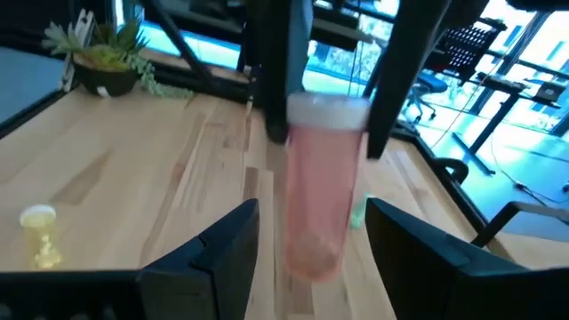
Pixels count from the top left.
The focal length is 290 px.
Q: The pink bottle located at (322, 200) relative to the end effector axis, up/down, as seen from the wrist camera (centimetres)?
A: 1.0 cm up
